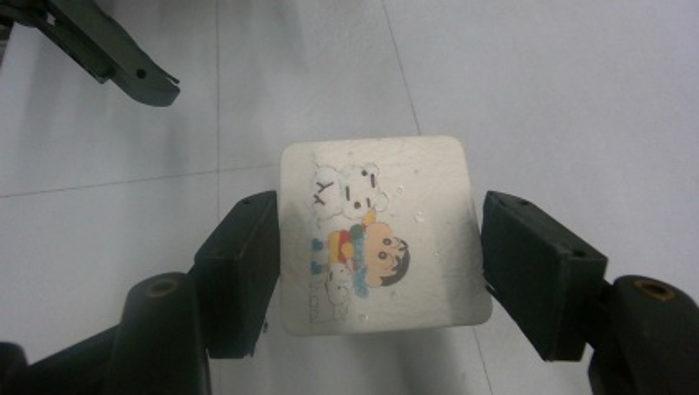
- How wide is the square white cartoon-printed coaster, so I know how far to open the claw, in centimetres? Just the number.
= 4.8
